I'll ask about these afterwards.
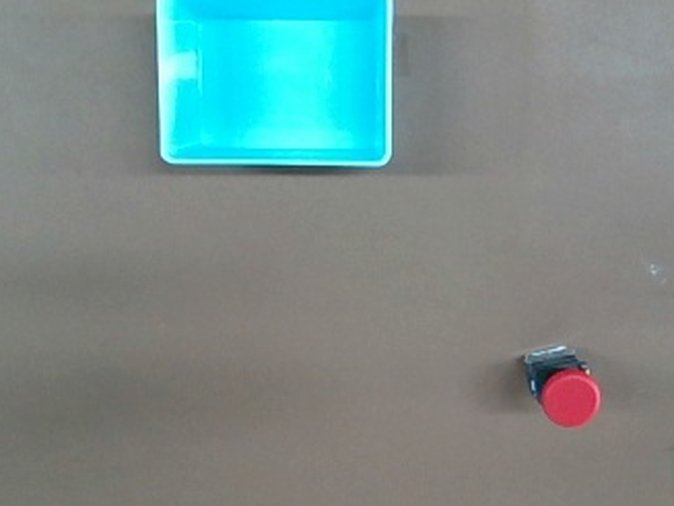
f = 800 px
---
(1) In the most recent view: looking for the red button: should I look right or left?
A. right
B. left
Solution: A. right
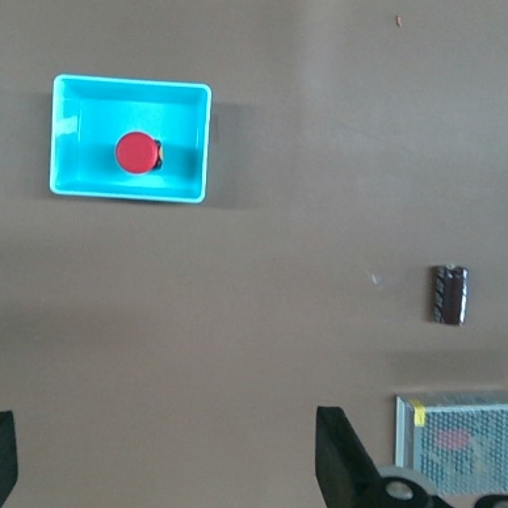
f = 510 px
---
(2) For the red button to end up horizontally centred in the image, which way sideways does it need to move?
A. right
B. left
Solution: A. right
